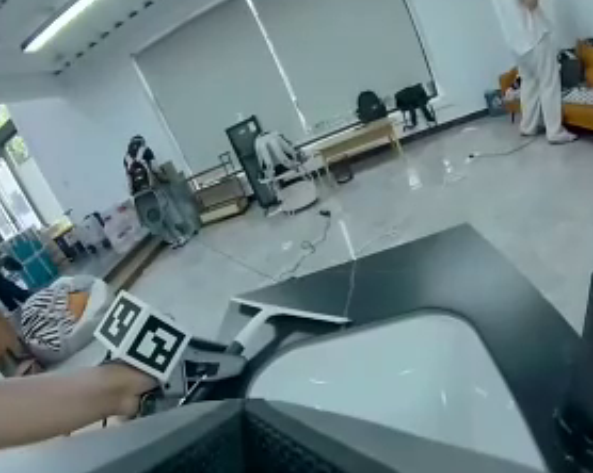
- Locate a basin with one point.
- (397,380)
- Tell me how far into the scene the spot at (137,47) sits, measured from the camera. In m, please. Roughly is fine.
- Maybe 3.8 metres.
